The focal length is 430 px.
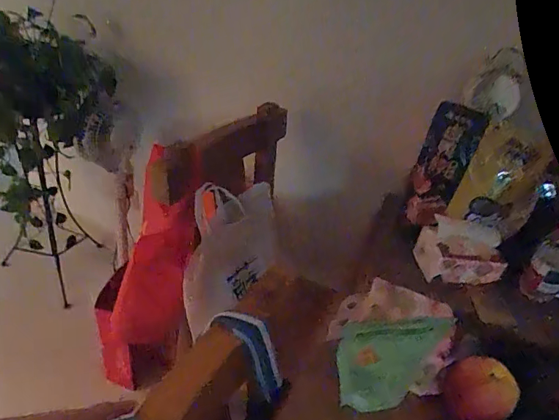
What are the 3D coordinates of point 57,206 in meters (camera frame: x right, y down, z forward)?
(-0.719, -0.011, 1.403)

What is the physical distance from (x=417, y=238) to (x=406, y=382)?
0.861 ft

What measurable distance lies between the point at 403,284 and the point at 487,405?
0.226 m

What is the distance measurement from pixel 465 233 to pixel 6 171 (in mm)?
1162

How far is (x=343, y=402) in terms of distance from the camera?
626 mm

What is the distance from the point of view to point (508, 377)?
0.641 metres

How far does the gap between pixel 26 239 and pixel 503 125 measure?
1.485m

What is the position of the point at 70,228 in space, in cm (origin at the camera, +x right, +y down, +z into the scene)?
(-72.4, 6.5, 149.6)

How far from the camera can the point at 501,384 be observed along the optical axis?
2.100 feet

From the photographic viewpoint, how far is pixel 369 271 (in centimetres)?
82.6

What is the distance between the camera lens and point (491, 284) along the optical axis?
2.493 ft

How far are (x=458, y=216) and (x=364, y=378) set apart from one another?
35.7 cm

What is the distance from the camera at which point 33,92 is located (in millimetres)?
880

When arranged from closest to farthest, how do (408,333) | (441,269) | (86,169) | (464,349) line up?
(408,333)
(464,349)
(441,269)
(86,169)

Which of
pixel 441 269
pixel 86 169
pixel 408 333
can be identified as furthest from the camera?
pixel 86 169

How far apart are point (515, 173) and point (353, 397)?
0.479 m

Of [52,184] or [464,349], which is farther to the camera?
[52,184]

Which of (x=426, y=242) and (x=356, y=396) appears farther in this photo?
(x=426, y=242)

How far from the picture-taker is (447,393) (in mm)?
655

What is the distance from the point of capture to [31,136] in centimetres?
107.1

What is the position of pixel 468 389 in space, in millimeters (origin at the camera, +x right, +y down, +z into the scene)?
(283, 269, 649)

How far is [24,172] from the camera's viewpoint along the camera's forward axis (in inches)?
46.06
